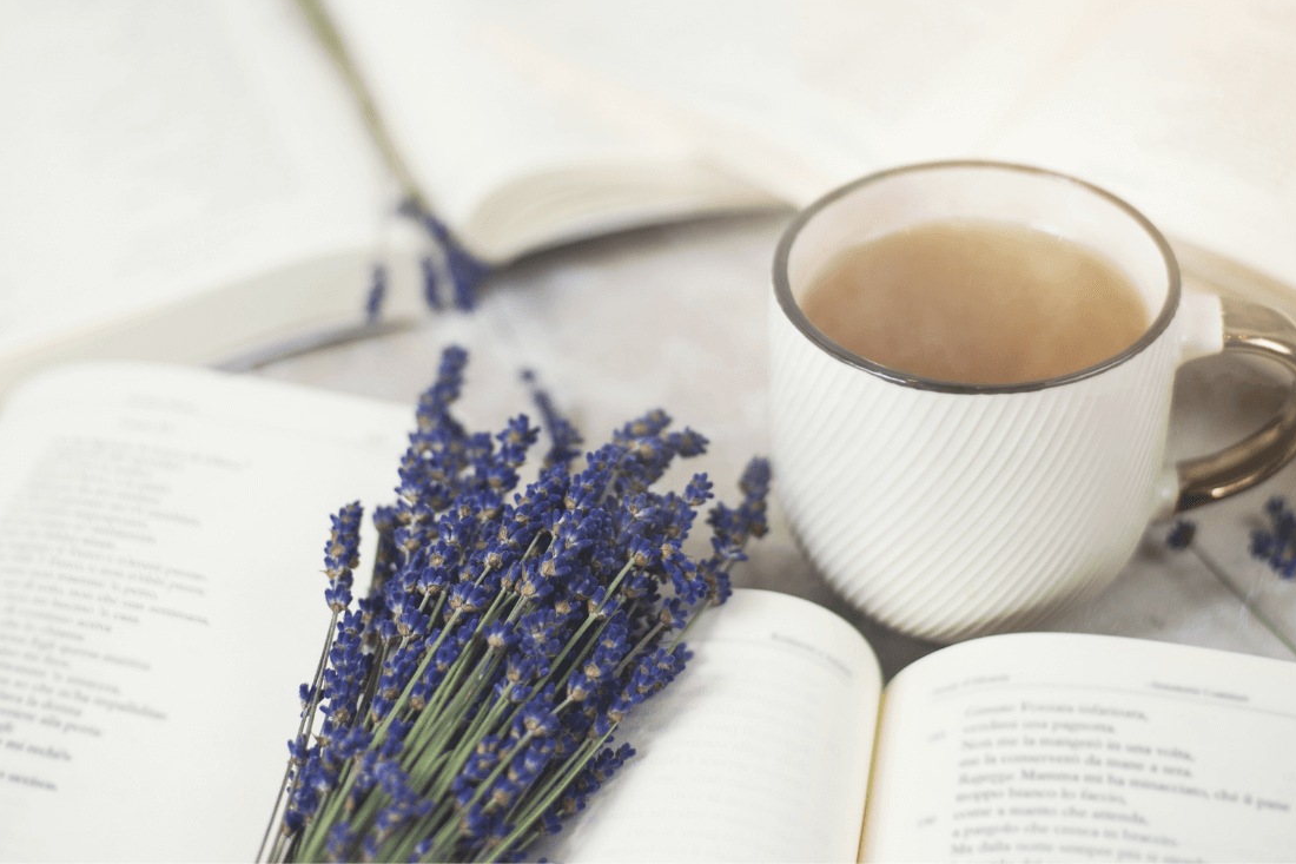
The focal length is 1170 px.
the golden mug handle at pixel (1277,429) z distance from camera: 26.3 centimeters.
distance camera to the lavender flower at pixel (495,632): 22.3 centimeters.
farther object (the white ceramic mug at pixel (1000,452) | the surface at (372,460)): The surface at (372,460).
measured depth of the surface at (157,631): 26.4 centimeters.
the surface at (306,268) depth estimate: 36.9 centimeters.
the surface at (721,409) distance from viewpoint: 34.9 centimeters.
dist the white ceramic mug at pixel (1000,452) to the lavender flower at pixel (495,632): 10.2 centimeters.
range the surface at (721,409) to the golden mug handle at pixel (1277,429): 14.7 centimeters.
